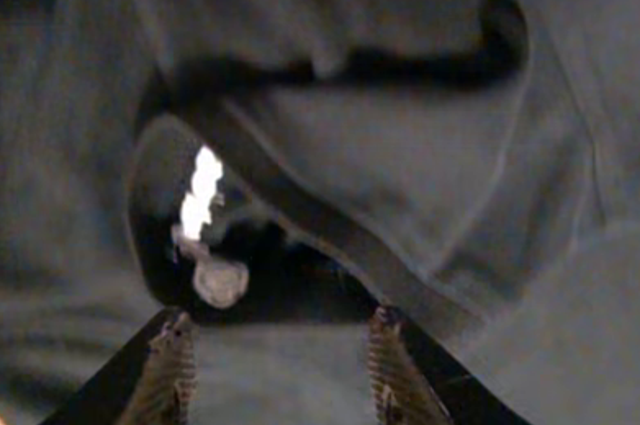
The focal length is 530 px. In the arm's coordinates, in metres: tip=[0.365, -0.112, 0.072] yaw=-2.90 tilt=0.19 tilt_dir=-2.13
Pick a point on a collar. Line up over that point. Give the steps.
Collar: at (311, 205)
Spot straight below the gripper: (247, 186)
Offset right in the image ≈ 0.021 m
Offset up in the image ≈ -0.010 m
Image right, in the arm's axes = (cos(yaw), sin(yaw)) = (cos(-2.90), sin(-2.90)) = (-0.971, -0.239)
Image up, in the arm's axes = (-sin(yaw), cos(yaw)) = (0.239, -0.971)
Move = offset right × image right + offset up × image up = 0.021 × (-0.971, -0.239) + (-0.010) × (0.239, -0.971) = (-0.023, 0.005) m
Target = tip + move = (0.365, -0.112) + (-0.023, 0.005) = (0.342, -0.107) m
Distance to move = √((-0.023)² + 0.005²) = 0.024 m
Lined up before the move (within 0.02 m)? 0.024 ≥ 0.02, so no
